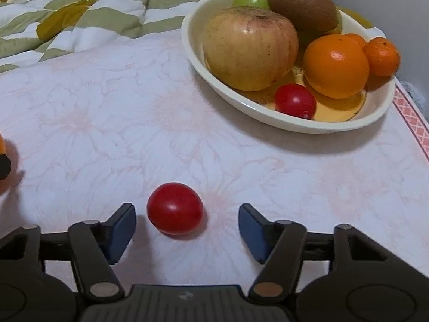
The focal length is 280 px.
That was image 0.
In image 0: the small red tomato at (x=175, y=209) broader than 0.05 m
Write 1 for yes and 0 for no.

0

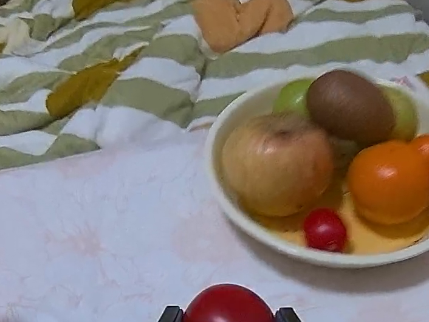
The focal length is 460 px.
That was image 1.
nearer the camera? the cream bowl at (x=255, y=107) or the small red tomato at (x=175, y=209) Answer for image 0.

The small red tomato

